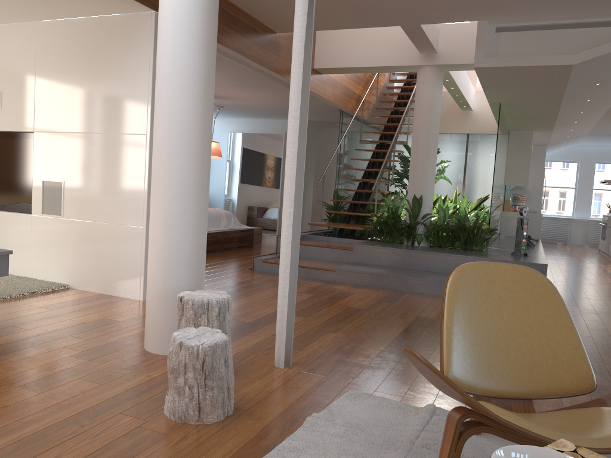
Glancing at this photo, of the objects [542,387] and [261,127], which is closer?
[542,387]

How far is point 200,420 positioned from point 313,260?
4225 mm

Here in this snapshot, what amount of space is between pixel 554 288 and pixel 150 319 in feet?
6.87

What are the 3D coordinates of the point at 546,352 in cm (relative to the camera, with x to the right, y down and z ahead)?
(88, 45, 194)

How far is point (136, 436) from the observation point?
6.60ft

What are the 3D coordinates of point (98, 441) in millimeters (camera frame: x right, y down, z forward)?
(-766, 786, 1955)

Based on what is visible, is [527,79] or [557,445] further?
[527,79]

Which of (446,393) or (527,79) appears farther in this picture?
(527,79)

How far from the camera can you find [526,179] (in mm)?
9466

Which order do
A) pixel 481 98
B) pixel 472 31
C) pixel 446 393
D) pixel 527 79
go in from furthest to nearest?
1. pixel 481 98
2. pixel 472 31
3. pixel 527 79
4. pixel 446 393

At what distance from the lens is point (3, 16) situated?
449 centimetres

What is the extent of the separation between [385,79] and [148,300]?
8.34m

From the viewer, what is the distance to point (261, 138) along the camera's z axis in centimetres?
1085

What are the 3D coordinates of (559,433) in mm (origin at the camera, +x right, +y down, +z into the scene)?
(681, 550, 1420)

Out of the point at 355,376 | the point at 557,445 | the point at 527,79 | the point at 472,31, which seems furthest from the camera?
the point at 472,31

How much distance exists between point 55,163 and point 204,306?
9.05 ft

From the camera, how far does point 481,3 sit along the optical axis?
183 inches

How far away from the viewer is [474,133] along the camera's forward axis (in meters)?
10.4

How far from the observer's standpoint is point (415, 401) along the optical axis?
2540 millimetres

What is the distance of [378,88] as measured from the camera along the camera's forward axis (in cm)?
986

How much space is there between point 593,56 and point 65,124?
4.68 m

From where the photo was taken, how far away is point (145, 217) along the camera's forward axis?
4.21 m

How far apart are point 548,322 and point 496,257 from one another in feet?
13.1
